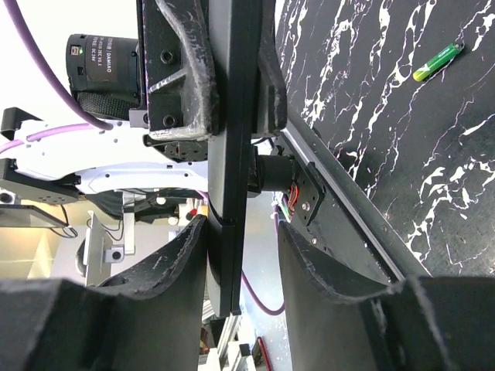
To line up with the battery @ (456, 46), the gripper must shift right.
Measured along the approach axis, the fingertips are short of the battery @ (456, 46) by 17.2 centimetres.
